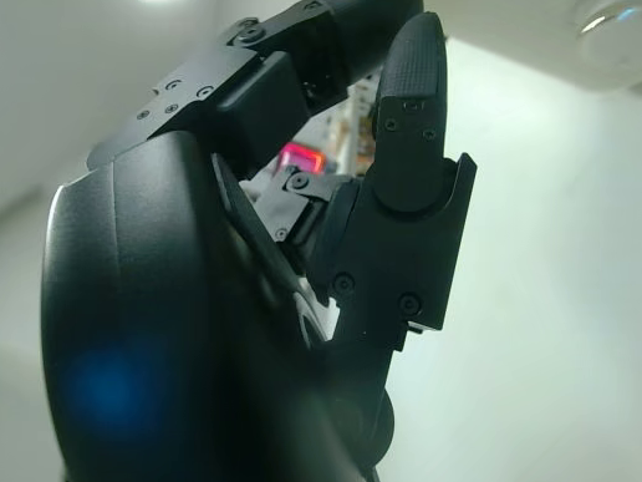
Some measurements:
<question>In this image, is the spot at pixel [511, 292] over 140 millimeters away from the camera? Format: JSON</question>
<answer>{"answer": true}</answer>
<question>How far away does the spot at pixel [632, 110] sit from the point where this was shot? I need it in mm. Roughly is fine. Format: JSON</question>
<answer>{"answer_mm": 165}</answer>
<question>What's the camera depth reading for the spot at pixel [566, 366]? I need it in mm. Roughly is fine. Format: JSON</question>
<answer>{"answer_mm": 172}</answer>
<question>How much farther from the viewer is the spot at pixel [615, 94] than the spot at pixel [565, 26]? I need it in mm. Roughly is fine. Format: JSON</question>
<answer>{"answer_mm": 43}</answer>
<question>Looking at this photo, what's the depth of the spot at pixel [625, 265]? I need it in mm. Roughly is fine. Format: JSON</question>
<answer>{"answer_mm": 153}</answer>
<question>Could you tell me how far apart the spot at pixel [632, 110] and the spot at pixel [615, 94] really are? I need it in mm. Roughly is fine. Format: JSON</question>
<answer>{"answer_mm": 17}</answer>
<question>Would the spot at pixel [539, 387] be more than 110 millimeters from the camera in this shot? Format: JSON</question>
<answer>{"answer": true}</answer>
